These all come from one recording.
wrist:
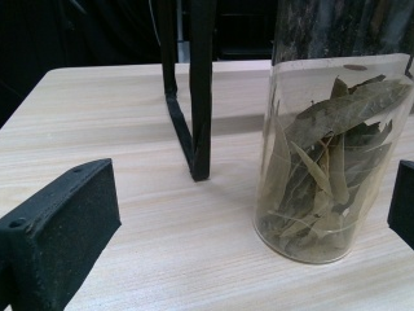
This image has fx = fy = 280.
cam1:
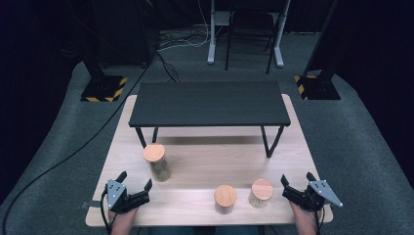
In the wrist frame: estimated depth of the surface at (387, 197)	19.7 cm
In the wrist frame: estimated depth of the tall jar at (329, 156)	11.8 cm
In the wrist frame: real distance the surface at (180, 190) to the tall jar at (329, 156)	11.9 cm
